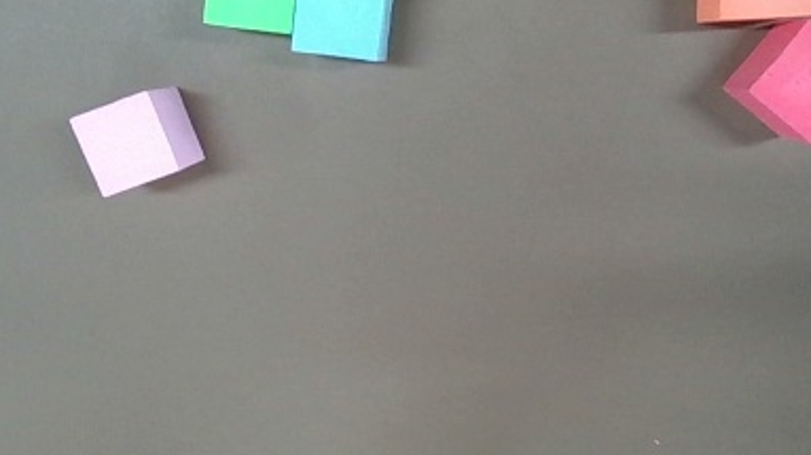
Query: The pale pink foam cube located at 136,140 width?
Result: The pale pink foam cube located at 136,140 is approximately 7.6 centimetres in width.
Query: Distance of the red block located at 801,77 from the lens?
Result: The camera's distance to the red block located at 801,77 comes out to 54.7 centimetres.
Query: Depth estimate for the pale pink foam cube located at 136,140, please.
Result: From where the picture was taken, the pale pink foam cube located at 136,140 is about 57.1 centimetres away.
